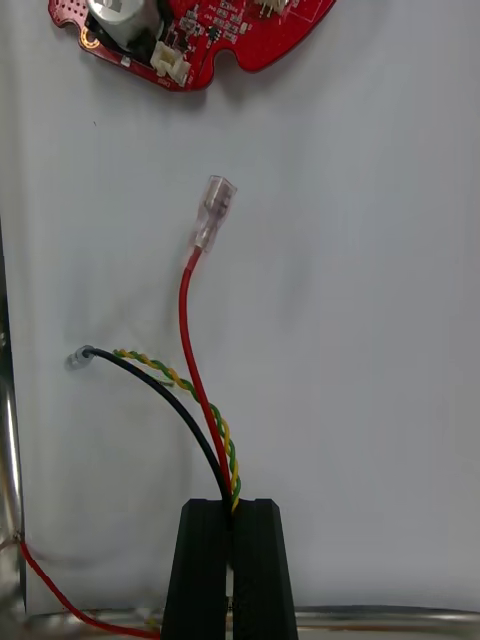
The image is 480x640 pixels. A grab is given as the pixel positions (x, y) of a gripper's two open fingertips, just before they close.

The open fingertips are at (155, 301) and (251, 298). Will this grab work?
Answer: No

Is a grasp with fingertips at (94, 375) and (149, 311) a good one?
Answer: No

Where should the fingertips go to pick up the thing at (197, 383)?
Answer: [[153, 446], [254, 385]]

